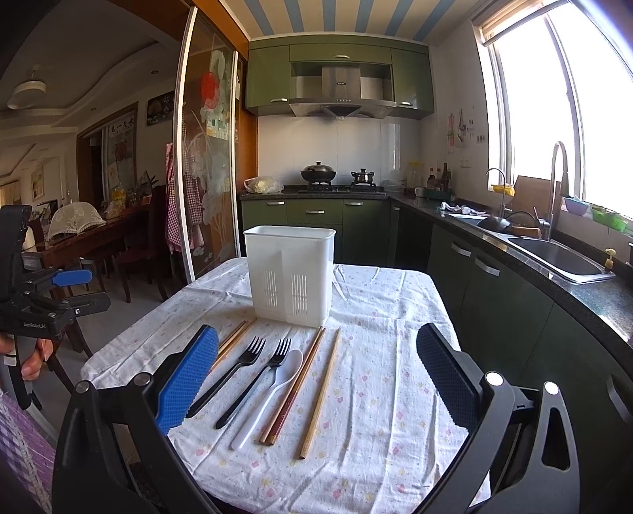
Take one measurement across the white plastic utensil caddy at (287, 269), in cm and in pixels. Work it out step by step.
Real size ≈ 16.4 cm
Opposite edges: (284, 321), (290, 226)
Size in pixels = √((290 − 284)² + (321 − 226)²) = 95 px
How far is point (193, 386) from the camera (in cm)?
8.0
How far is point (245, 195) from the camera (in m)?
1.972
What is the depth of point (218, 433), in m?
0.203
